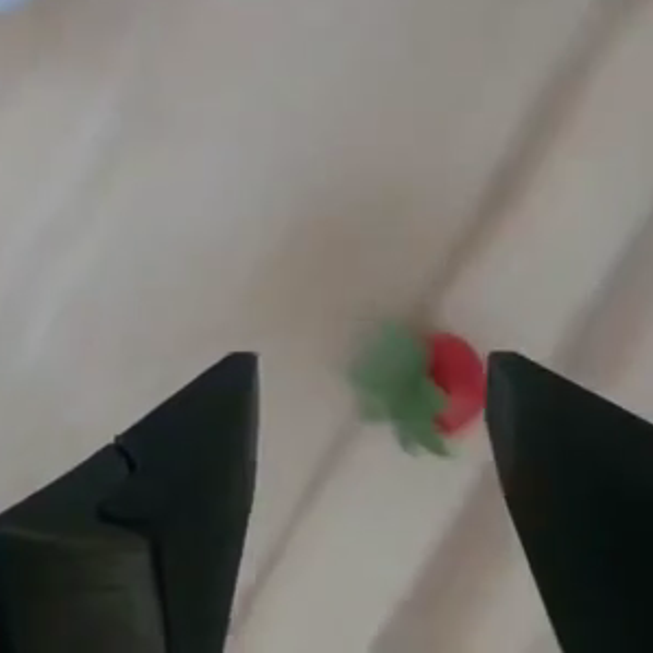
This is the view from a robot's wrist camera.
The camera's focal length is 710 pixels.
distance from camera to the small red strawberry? About 22.0 centimeters.
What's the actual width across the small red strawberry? I'd say 4.0 centimeters.
